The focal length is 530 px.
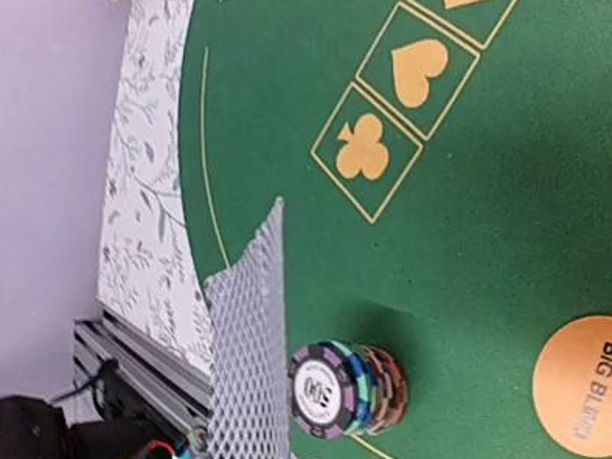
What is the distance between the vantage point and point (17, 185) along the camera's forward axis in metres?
0.49

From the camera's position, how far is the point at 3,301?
497 millimetres

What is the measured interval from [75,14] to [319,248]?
16.77 inches

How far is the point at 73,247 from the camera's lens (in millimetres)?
541

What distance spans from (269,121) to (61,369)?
425 millimetres

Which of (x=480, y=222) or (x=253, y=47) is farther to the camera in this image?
(x=253, y=47)

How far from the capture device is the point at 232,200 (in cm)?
32.0

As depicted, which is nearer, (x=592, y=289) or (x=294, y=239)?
(x=592, y=289)

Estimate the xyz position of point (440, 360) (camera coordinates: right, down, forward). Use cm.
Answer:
(5.4, 5.3, 20.4)

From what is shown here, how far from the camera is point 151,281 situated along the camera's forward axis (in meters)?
0.40

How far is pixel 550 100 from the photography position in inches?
6.80

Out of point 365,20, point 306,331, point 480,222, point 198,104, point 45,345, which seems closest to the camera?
point 480,222

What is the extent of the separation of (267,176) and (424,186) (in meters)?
0.11

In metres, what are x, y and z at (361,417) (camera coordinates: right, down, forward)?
(0.022, 0.073, 0.196)

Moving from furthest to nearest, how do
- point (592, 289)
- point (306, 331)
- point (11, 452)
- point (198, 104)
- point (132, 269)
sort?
point (132, 269) > point (198, 104) > point (11, 452) > point (306, 331) > point (592, 289)

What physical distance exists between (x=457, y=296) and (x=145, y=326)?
28.9 cm

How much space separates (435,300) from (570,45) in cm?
11.1

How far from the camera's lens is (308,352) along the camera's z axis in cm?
21.4

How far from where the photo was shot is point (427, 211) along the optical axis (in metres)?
0.21

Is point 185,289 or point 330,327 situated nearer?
point 330,327

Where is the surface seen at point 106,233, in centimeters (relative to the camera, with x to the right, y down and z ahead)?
(-19.0, 0.4, 48.2)

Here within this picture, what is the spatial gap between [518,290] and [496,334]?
18 millimetres

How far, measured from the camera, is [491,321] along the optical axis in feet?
0.62
